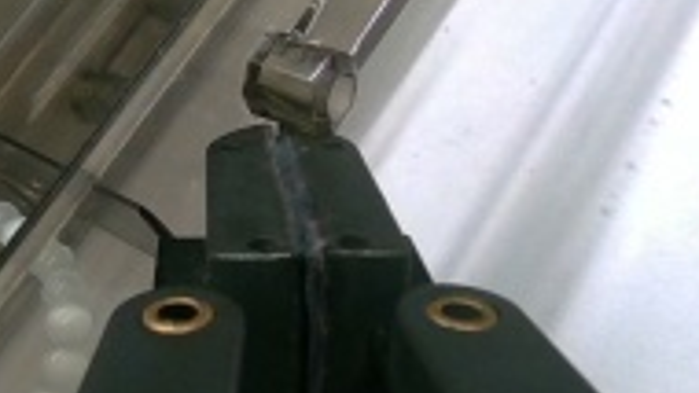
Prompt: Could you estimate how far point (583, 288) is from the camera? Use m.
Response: Roughly 0.125 m.

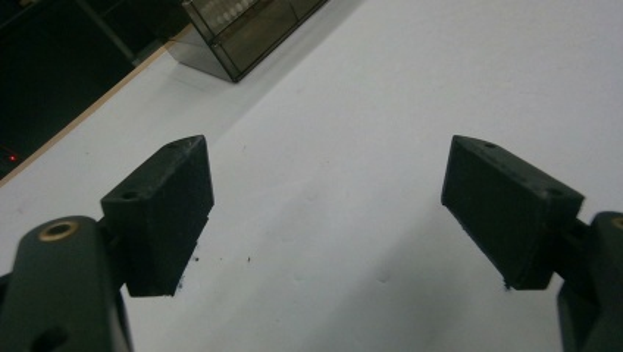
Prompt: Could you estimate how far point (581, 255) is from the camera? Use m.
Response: Roughly 0.064 m.

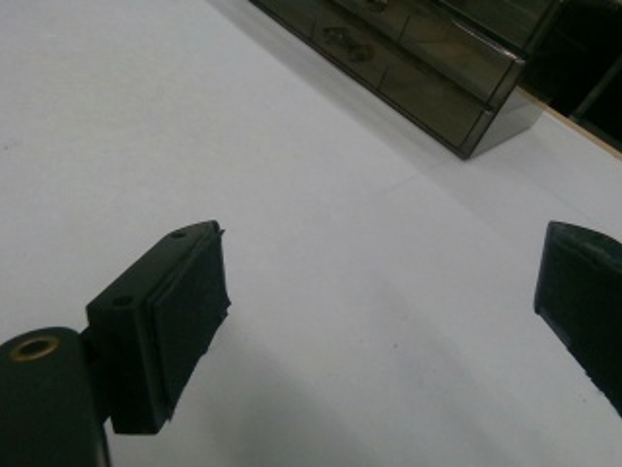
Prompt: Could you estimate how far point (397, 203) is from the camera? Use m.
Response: Roughly 0.210 m.

